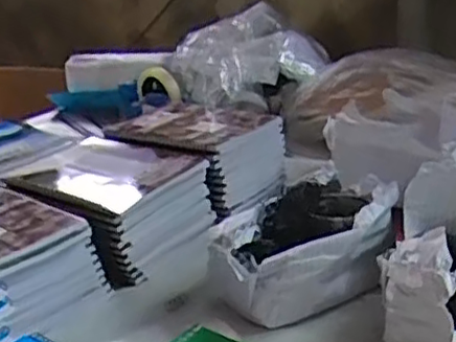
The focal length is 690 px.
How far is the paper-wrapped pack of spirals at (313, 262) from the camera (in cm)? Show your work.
Opposite edges: (208, 244), (391, 244)
True span ≈ 19.4 cm
Apparent span = 391 - 208 = 183 px
Distance = focal length × true span / apparent span = 690 × 19.4 / 183 = 73.1 cm
